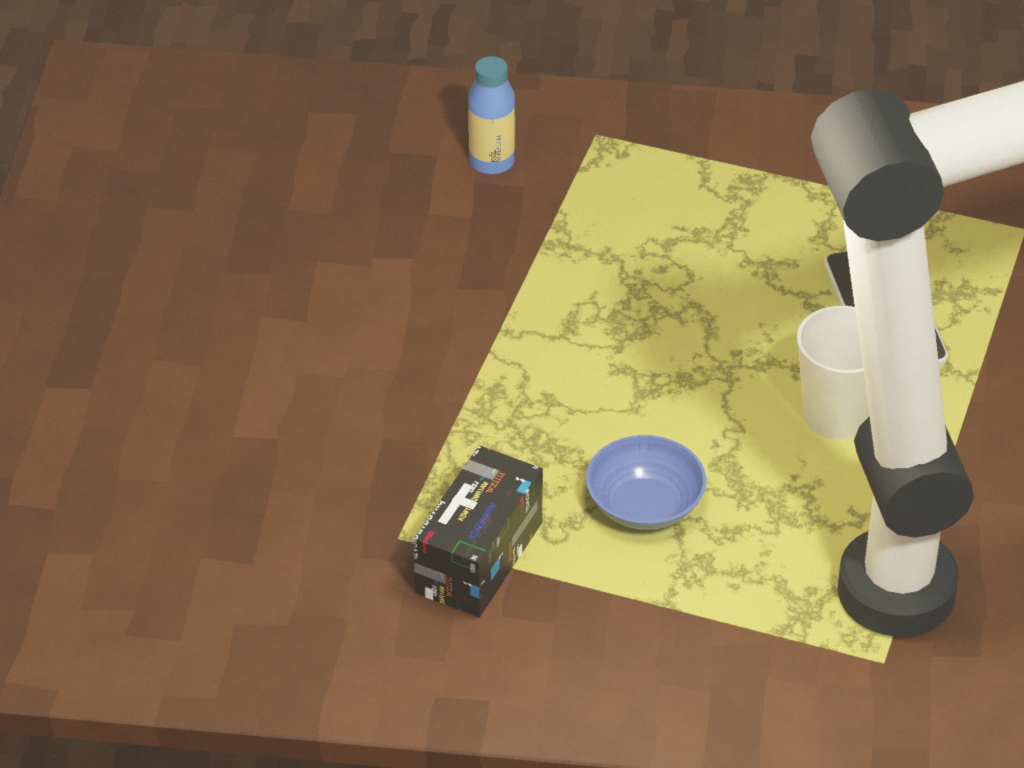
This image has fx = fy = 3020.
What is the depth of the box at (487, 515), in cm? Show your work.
Physical size: about 13.9 cm
Endpoints: (432, 599), (524, 461)
Size in the image = sqrt((524 - 432)^2 + (599 - 461)^2) = 166 px
Distance from the camera = focal length * physical size / size in the image = 3020 * 13.9 / 166 = 252.9 cm
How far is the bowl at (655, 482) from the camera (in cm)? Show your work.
Physical size: about 10.2 cm
Endpoints: (586, 482), (705, 482)
Size in the image = 705 - 586 = 119 px
Distance from the camera = focal length * physical size / size in the image = 3020 * 10.2 / 119 = 258.9 cm
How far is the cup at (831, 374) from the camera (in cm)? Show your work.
Physical size: about 11.5 cm
Endpoints: (822, 309), (840, 439)
Size in the image = sqrt((840 - 822)^2 + (439 - 309)^2) = 131 px
Distance from the camera = focal length * physical size / size in the image = 3020 * 11.5 / 131 = 265.1 cm
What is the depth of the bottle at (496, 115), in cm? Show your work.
Physical size: about 4.3 cm
Endpoints: (469, 115), (514, 115)
Size in the image = 514 - 469 = 45 px
Distance from the camera = focal length * physical size / size in the image = 3020 * 4.3 / 45 = 288.6 cm
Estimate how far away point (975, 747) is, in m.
2.41
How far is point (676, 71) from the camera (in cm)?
404.8
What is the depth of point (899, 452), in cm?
236.0
